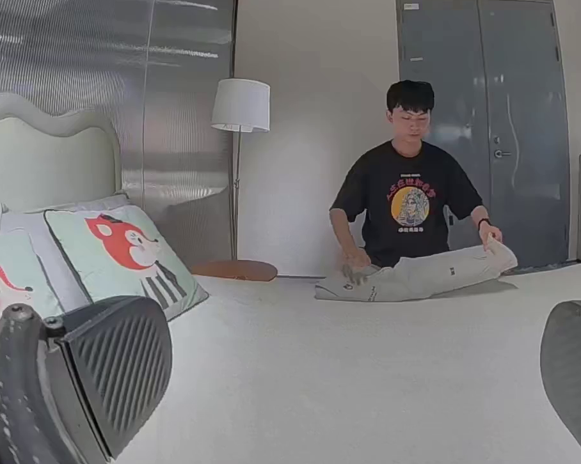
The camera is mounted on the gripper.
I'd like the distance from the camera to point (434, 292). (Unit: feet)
about 3.6 feet
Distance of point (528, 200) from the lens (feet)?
about 8.2 feet
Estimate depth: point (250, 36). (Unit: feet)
about 9.0 feet
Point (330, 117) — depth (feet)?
about 8.9 feet
